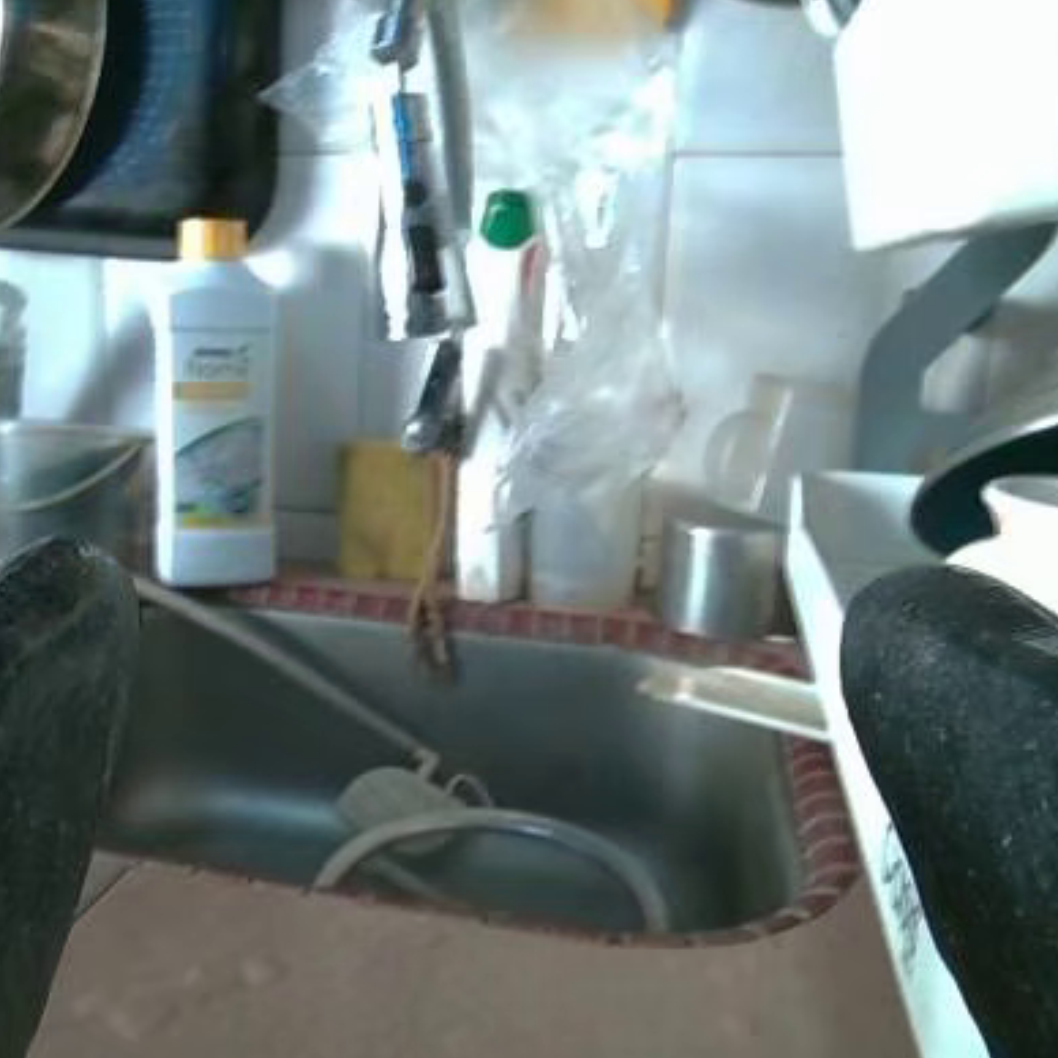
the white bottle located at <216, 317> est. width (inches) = 3
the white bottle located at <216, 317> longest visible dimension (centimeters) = 22
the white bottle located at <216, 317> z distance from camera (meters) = 0.66
